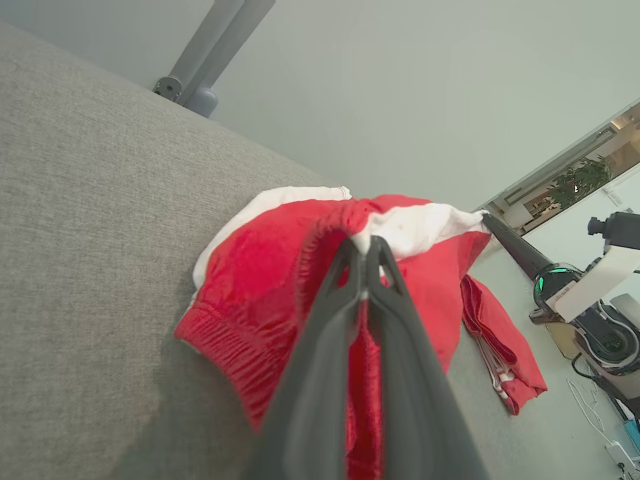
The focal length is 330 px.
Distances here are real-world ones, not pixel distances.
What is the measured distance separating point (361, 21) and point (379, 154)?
323 millimetres

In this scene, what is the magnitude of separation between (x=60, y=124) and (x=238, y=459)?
0.196 m

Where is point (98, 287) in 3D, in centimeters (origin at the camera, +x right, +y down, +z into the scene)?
(-9.6, 2.0, 14.9)

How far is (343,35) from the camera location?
0.551 metres

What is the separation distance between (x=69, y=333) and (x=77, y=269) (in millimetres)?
29

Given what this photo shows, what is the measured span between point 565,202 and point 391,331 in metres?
4.794

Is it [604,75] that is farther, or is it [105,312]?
[604,75]

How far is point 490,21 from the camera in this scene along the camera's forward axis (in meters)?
0.583

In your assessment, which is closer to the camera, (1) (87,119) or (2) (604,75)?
(1) (87,119)

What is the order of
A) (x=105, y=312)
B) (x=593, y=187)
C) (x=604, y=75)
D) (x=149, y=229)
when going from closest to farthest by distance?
1. (x=105, y=312)
2. (x=149, y=229)
3. (x=604, y=75)
4. (x=593, y=187)

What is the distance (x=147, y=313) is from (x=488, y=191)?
1.127 metres

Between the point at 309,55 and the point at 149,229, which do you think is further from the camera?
the point at 309,55

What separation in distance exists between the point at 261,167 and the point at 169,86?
353 millimetres

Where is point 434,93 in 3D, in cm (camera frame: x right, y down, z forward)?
(25.6, -33.1, 69.4)

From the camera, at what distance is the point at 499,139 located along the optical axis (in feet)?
2.825

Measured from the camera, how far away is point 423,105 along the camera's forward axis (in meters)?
0.714

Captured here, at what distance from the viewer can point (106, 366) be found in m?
0.135

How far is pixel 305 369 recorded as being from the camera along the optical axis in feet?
0.202

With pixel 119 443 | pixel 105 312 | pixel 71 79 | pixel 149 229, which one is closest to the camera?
pixel 119 443

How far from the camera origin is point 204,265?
186 mm

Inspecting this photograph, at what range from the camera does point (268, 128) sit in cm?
67.4

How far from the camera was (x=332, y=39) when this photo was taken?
1.815 ft

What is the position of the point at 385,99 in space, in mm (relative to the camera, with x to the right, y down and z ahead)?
(142, -305, 681)
